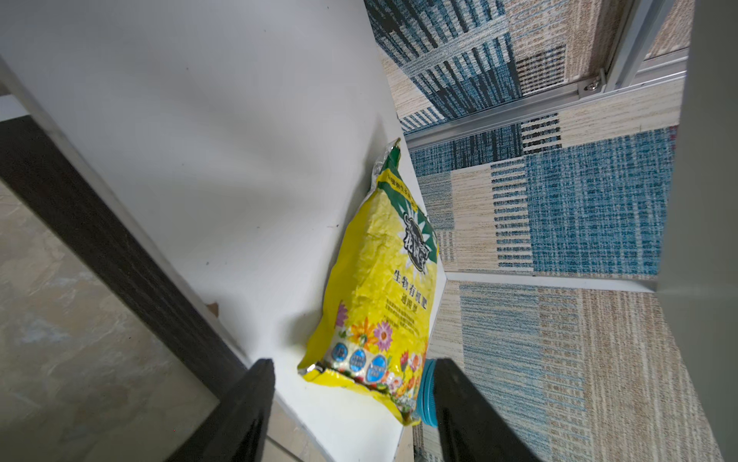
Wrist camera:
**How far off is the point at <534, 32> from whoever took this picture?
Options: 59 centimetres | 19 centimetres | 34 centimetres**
34 centimetres

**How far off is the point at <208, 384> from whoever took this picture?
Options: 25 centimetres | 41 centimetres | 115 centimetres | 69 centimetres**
25 centimetres

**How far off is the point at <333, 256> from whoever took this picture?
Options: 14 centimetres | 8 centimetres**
14 centimetres

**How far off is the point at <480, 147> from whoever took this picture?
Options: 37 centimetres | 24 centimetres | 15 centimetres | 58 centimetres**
58 centimetres

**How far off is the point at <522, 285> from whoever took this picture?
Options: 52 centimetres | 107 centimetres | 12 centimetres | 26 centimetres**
52 centimetres

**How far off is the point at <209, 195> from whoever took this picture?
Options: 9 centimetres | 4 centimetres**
9 centimetres

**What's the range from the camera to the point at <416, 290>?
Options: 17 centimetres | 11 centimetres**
17 centimetres

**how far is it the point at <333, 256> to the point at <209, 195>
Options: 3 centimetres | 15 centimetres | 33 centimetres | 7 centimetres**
7 centimetres

